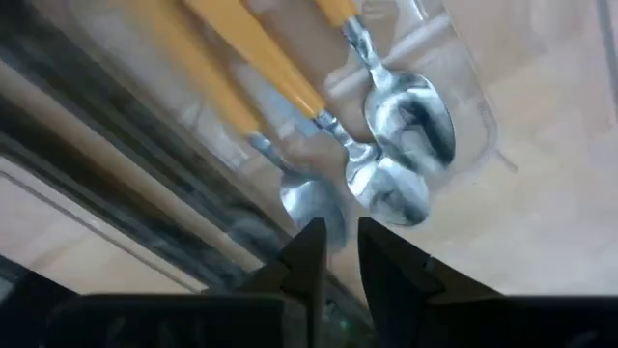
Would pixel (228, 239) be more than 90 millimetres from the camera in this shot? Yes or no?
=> Yes
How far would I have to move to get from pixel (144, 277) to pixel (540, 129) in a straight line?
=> 299 millimetres
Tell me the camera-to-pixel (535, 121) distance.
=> 192 millimetres
